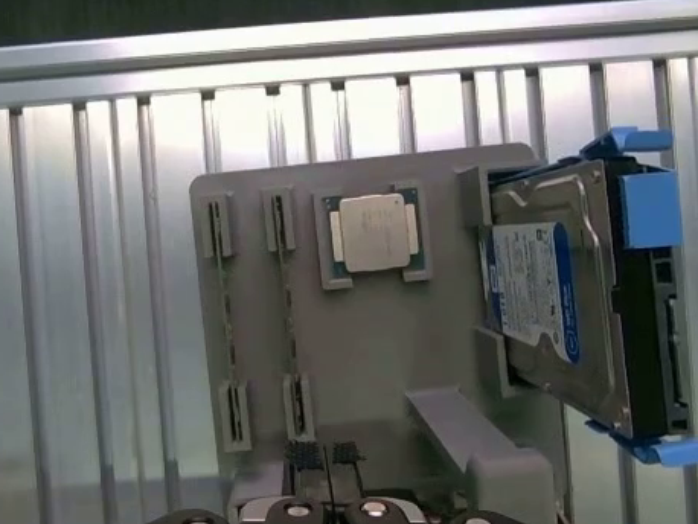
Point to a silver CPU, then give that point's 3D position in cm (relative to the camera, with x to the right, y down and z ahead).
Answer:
(375, 233), at (1.5, -1.6, 34.7)

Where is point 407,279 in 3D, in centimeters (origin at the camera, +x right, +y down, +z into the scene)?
(3.3, 1.0, 35.3)

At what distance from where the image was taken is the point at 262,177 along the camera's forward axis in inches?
14.01

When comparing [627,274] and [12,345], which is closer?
[627,274]

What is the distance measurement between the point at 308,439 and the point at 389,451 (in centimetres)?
5.6

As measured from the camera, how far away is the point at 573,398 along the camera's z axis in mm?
263

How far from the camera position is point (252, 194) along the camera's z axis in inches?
13.98

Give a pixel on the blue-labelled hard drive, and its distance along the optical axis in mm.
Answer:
(564, 306), 260 mm

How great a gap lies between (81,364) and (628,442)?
293 millimetres

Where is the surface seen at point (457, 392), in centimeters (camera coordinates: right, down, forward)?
(6.3, 7.6, 36.1)

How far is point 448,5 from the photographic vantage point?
1.220m

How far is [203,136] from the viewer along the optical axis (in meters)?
0.359

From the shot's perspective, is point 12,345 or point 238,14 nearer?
point 12,345

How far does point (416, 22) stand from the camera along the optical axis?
36.8 centimetres

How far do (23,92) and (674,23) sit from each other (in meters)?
0.406

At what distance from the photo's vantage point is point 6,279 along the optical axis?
0.350m

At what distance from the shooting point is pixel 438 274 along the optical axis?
1.197ft

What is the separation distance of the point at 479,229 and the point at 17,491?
321 millimetres

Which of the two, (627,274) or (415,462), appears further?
(415,462)
